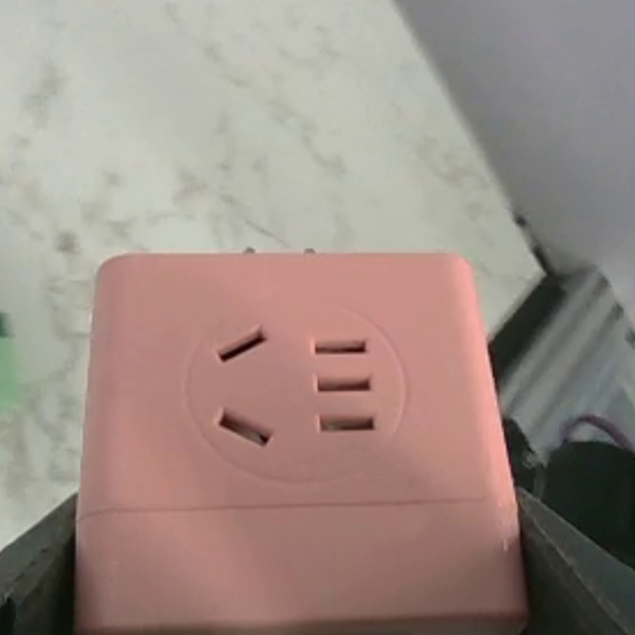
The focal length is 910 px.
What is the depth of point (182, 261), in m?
0.14
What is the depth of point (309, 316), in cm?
13.3
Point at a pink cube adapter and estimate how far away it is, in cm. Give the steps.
Location: (297, 539)
Opposite edges: (81, 488), (511, 488)
Span in the image = 511 − 81 = 430 px
Real span ≈ 5.7 cm
Distance = focal length × real span ÷ span in the image = 910 × 5.7 ÷ 430 = 12.1 cm
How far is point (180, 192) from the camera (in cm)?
52.0
